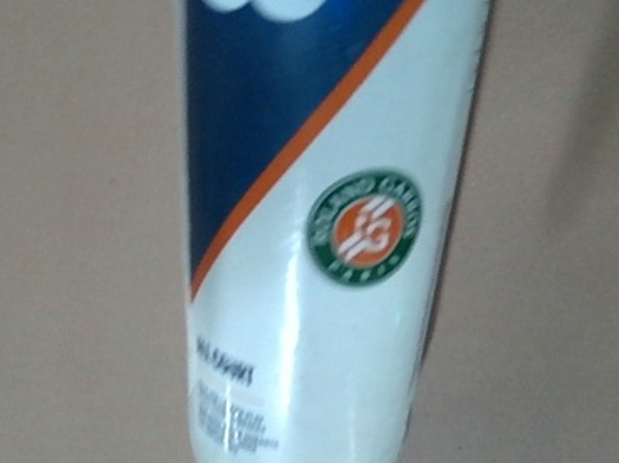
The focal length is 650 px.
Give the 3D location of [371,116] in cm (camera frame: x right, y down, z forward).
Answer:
(1.3, -2.4, 14.0)

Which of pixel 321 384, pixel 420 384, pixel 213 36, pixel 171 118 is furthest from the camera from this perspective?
pixel 420 384

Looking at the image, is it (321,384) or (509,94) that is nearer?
(321,384)

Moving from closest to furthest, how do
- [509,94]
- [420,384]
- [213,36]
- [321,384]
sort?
[213,36]
[321,384]
[509,94]
[420,384]

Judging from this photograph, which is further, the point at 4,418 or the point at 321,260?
the point at 4,418

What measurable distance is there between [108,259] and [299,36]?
14.7 centimetres

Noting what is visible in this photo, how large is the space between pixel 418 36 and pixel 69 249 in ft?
0.553

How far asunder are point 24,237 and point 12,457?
126mm

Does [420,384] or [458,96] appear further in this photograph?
[420,384]

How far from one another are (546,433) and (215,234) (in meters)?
0.168

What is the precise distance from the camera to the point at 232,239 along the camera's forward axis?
159 mm

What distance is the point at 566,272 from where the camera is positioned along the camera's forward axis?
0.221 meters

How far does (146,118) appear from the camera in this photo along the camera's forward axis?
0.737 feet

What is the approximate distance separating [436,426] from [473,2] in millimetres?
175

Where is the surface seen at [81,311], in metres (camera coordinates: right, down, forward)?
(-0.092, 0.033, 0.264)

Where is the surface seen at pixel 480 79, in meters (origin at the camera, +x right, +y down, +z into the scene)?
(0.052, -0.045, 0.201)

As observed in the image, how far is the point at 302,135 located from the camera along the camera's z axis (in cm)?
14.3

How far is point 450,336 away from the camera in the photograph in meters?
0.240

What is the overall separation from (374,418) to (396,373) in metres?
0.015

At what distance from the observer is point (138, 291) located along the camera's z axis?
255mm

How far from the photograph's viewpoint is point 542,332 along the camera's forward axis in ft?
0.763

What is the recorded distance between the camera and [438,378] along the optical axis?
0.249m

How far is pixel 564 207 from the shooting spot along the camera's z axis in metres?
0.212
